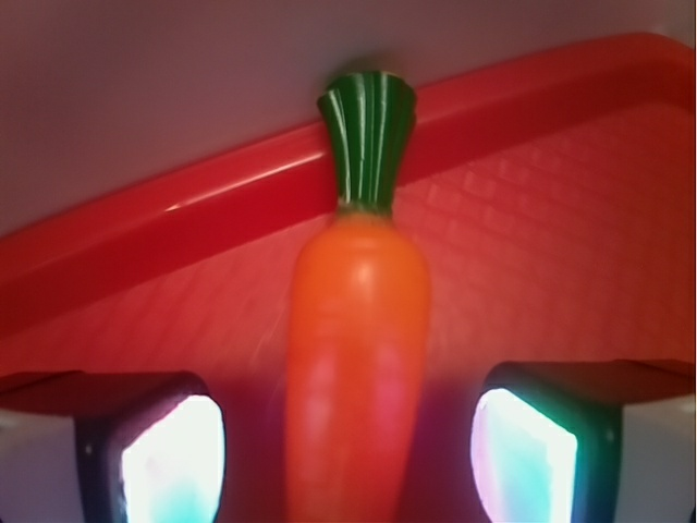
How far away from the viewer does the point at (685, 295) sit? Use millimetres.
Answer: 110 mm or so.
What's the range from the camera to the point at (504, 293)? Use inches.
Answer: 4.4 in or so.
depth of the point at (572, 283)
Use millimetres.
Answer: 112 mm from the camera.
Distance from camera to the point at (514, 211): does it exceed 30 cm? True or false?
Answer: False
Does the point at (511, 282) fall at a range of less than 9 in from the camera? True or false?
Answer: True
